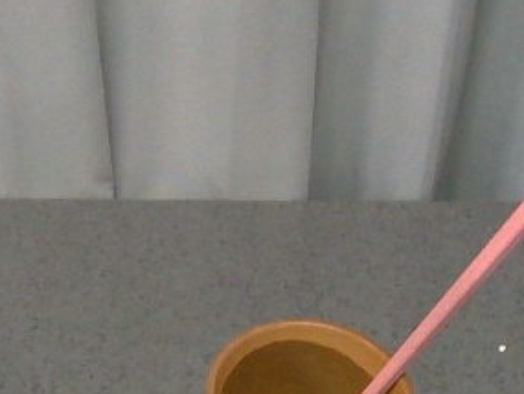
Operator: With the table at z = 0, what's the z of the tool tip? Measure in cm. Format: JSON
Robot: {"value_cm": 28.0}
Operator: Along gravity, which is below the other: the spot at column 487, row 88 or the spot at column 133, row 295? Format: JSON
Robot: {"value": "spot at column 133, row 295"}
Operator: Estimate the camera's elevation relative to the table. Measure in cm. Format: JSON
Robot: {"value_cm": 35.1}
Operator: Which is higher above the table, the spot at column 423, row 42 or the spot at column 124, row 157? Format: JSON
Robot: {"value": "spot at column 423, row 42"}
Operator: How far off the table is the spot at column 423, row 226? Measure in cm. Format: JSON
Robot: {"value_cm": 0.0}
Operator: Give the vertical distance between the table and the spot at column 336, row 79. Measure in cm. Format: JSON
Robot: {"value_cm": 9.4}
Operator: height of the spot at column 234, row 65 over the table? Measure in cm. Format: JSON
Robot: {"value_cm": 12.2}
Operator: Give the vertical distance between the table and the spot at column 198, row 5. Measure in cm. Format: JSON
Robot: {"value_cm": 16.8}
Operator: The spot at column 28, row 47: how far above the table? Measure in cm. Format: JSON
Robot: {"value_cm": 14.1}
